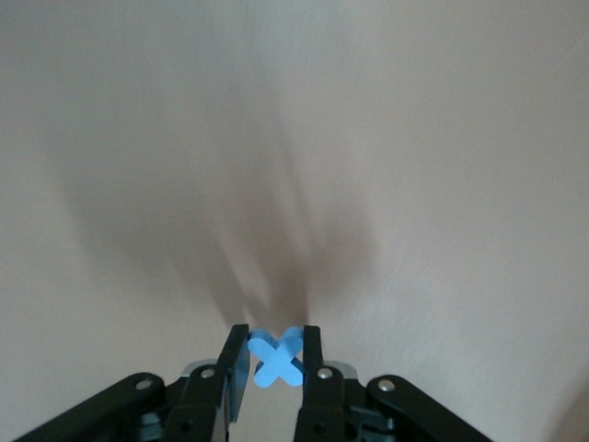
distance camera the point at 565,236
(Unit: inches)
6.5
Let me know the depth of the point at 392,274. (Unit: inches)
6.7
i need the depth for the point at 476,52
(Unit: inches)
6.0
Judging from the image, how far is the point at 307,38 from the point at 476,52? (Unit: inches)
2.9
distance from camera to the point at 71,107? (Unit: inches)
6.4
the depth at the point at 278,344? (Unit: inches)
6.0
